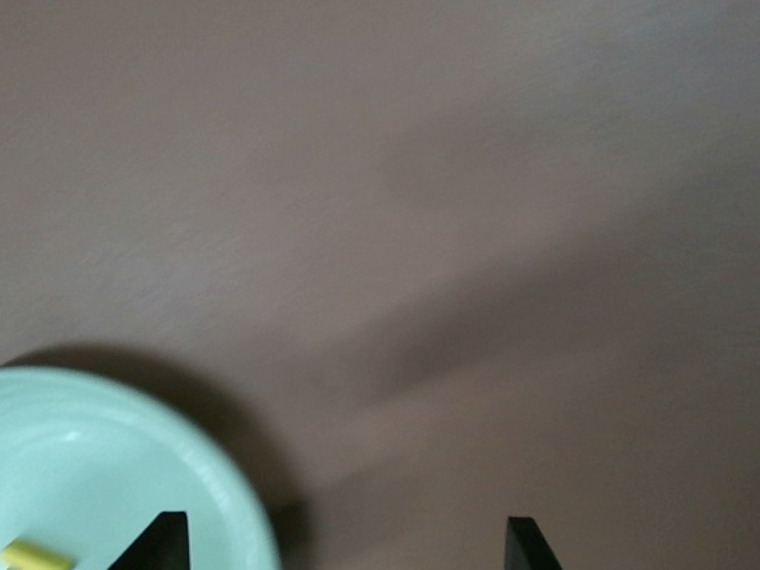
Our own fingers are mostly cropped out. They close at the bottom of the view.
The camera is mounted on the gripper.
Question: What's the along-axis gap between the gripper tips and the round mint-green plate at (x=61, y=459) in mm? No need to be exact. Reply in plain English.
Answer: The along-axis distance from the fingertips to the round mint-green plate works out to 86 millimeters.

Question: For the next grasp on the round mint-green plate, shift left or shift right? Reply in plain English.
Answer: The side of the gripper that the round mint-green plate is on is the left.

